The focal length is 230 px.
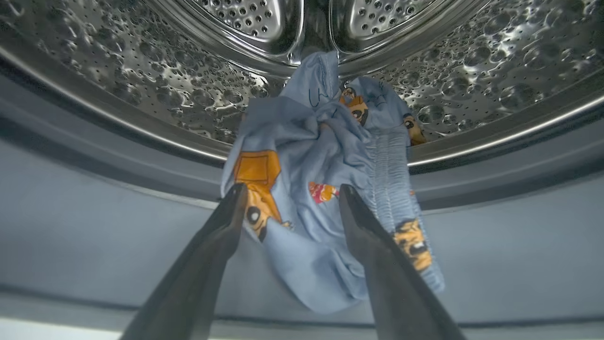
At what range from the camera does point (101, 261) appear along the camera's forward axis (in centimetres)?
9.8

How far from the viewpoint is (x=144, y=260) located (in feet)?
0.350
